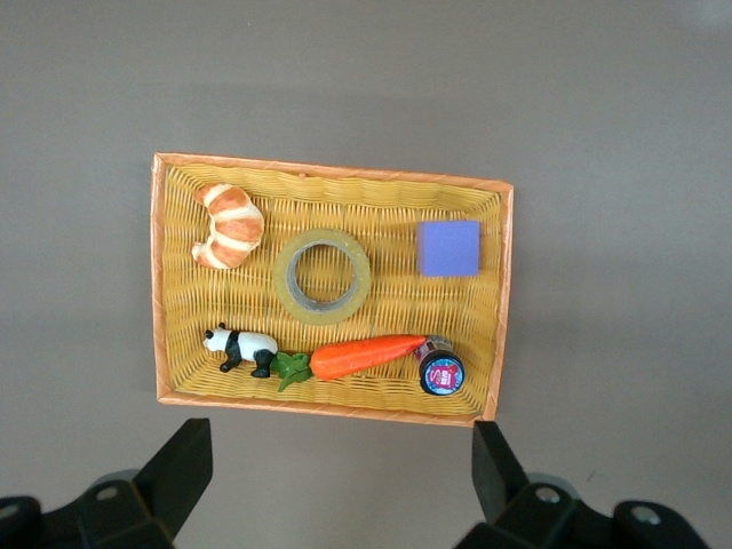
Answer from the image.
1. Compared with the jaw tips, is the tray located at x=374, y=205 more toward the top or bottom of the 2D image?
The tray located at x=374, y=205 is closer to the top edge than the jaw tips.
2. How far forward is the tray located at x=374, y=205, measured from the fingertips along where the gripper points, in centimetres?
38.6 centimetres more.
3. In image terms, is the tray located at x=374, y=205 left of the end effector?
Nope.
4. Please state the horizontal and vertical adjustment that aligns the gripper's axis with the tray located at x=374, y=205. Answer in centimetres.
Go 1.6 centimetres to the right and 11.9 centimetres up.
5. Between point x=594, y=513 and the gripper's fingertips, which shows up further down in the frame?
Point x=594, y=513 is further down in the frame.
